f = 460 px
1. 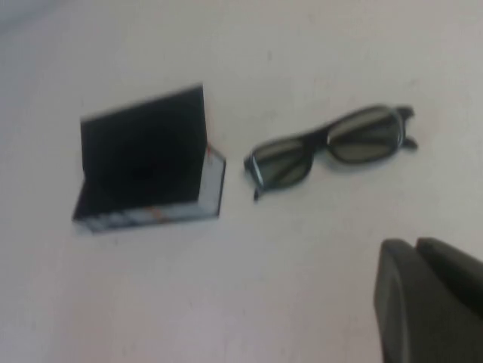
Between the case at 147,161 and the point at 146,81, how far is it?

212 mm

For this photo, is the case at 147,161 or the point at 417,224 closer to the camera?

the point at 417,224

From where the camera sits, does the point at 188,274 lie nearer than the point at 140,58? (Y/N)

Y

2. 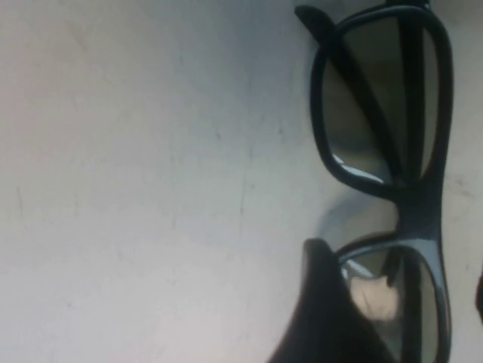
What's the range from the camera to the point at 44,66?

167 mm

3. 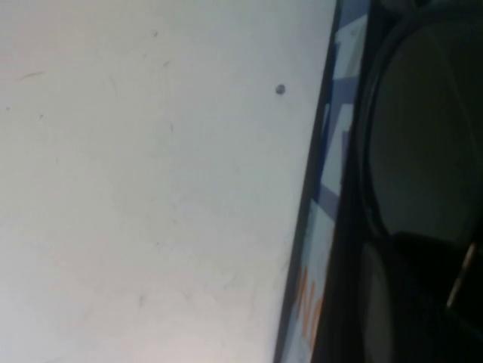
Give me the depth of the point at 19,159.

159 mm

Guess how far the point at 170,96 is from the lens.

158 mm

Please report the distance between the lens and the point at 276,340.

174 mm

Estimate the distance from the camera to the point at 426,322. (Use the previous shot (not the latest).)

205 mm

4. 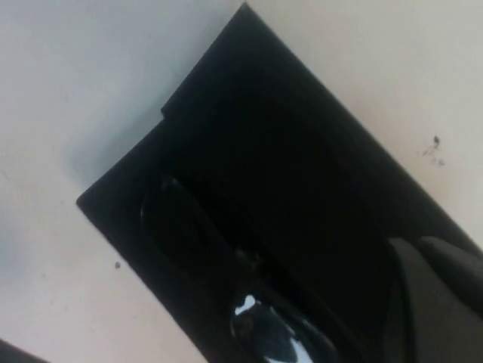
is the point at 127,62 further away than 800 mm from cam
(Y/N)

N

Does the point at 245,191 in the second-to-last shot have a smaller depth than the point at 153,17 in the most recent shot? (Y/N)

Y

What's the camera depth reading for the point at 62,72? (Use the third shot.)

154 mm

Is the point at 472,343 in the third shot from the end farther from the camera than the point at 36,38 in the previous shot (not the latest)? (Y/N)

Y

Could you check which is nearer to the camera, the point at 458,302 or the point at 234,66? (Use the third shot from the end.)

the point at 234,66

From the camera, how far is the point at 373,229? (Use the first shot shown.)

362 mm

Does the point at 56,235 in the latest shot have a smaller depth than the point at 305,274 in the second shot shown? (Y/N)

N

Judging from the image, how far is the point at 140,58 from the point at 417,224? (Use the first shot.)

482 mm

